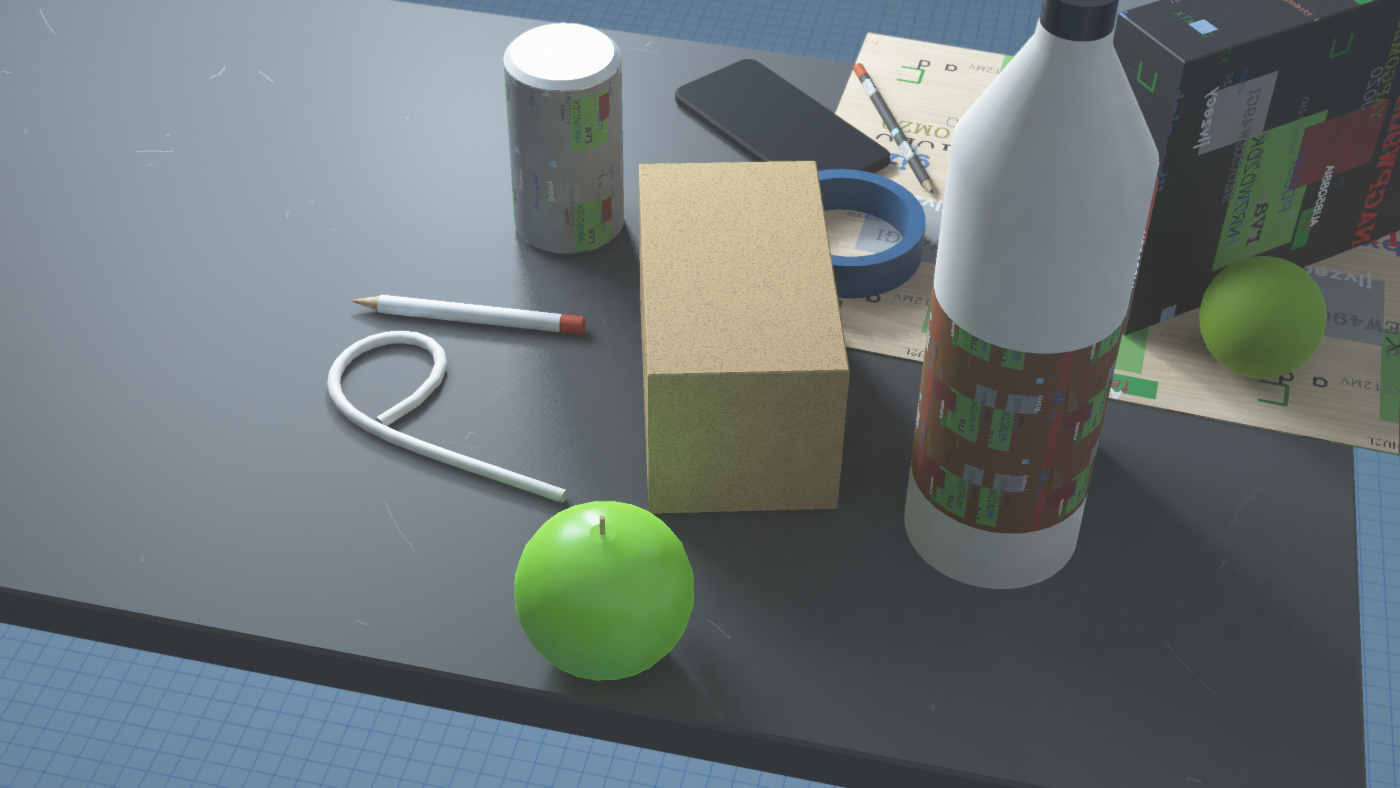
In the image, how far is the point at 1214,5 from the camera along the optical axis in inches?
38.88

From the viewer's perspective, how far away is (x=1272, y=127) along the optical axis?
1.017 metres

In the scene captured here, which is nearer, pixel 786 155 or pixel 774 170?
pixel 774 170

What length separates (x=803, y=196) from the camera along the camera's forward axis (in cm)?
100.4

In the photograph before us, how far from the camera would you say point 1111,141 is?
2.529 ft

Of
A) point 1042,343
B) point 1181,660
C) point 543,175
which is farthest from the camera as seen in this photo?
point 543,175

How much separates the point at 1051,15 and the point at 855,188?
1.292 ft

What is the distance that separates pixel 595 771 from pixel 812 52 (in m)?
1.426

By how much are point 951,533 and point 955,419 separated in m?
0.072

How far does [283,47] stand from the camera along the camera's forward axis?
1.282m

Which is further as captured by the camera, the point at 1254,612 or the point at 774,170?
the point at 774,170

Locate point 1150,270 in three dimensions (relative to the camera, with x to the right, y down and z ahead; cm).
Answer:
(24.9, -6.8, 104.3)

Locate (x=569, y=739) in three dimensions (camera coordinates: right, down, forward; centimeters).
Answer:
(-14.0, 37.0, 202.6)

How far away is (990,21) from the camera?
10.170 ft

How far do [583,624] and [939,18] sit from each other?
2419 mm

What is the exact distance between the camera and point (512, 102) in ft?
3.482

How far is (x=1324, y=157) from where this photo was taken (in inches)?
41.68

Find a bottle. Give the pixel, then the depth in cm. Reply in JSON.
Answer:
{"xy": [1029, 303], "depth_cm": 80.9}
